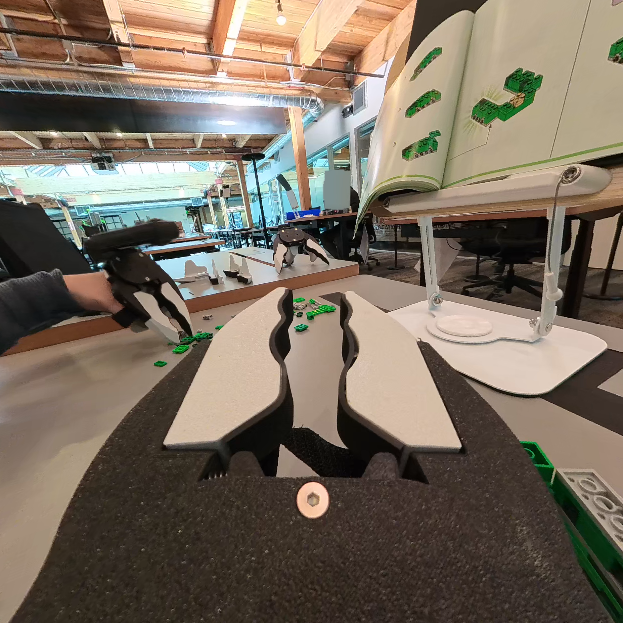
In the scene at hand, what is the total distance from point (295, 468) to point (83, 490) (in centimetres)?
15.2

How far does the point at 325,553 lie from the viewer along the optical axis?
1.68 inches

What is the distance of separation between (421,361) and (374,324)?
2.2cm

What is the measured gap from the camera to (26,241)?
840 millimetres

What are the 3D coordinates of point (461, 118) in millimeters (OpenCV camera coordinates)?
(152, -194, 272)

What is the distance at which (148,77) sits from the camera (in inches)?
147.95

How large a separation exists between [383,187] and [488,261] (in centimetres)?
387.9

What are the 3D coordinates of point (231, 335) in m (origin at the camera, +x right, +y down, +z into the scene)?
(-0.028, 0.009, 0.095)

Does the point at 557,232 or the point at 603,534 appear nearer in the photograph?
the point at 603,534

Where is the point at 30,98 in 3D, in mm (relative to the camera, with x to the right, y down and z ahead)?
(-3653, -2762, 3597)

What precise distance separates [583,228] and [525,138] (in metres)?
1.67

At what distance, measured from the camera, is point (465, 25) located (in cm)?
27.0

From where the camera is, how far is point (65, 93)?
342.0 centimetres

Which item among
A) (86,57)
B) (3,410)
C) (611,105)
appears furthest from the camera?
(86,57)

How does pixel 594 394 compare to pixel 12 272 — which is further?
pixel 12 272

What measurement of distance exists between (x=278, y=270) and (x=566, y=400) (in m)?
0.59

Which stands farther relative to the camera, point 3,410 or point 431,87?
point 3,410

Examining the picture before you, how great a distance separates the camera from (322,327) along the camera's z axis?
412 mm

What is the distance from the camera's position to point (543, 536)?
0.05m

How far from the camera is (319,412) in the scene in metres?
0.23

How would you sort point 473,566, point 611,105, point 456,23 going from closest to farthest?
point 473,566 → point 611,105 → point 456,23

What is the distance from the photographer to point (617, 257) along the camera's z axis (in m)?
2.63

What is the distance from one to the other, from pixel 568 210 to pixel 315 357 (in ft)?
4.66
